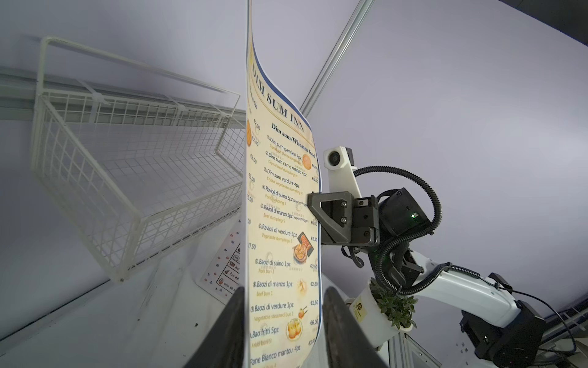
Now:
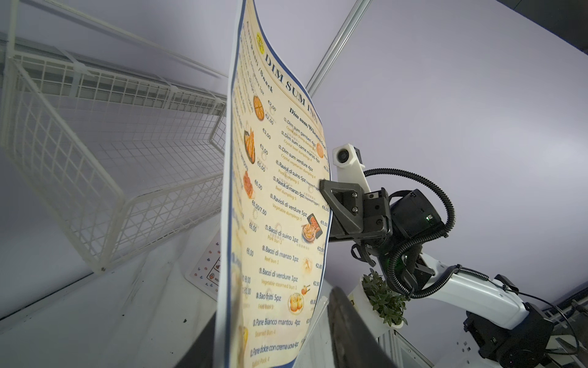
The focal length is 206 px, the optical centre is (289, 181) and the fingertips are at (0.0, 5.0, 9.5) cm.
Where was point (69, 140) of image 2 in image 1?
[91, 166]
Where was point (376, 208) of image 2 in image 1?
[364, 218]
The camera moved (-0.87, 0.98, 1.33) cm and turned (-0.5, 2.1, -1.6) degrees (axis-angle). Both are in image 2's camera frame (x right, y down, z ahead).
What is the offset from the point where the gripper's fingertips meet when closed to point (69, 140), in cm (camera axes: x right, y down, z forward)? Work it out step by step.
Same point in image 1: (91, 166)
Lens distortion: small, but non-square pixels can throw off triangulation
Depth by eye ≈ 14.5 cm
Right of the camera ≈ -15.5 cm
Down from the camera ≈ -2.7 cm
Offset = (right, down, depth) - fingertips = (-15.5, -2.7, 14.5) - (0.0, 5.0, 9.5) = (-15.5, -7.7, 5.0) cm
Is that point where the fingertips would close? no
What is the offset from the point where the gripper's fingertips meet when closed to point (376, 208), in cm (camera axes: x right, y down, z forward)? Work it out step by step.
Same point in image 1: (364, 218)
Lens distortion: small, but non-square pixels can throw off triangulation
Depth by eye ≈ 28.3 cm
Right of the camera ≈ 11.9 cm
Down from the camera ≈ 3.5 cm
Offset = (right, down, depth) - fingertips = (11.9, 3.5, 28.3) - (0.0, 5.0, 9.5) = (11.9, -1.5, 18.8) cm
Is that point where the fingertips would close? no
